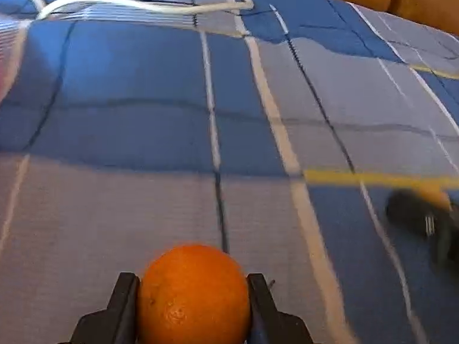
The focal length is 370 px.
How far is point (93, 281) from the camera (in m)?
0.128
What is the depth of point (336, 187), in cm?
17.7
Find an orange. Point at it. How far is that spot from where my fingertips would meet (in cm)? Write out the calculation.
Where the fingertips would meet: pixel (188, 283), depth ≈ 13.1 cm
Orange: pixel (193, 314), depth ≈ 9.4 cm
Ahead = object depth - fingertip depth = 9.4 - 13.1 = -3.7 cm
Right of the fingertips ≈ 0.2 cm
Down from the fingertips ≈ -0.1 cm
Distance = √(ahead² + right² + down²) = √((-3.7)² + 0.2² + (-0.1)²) = 3.7 cm
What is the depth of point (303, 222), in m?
0.159
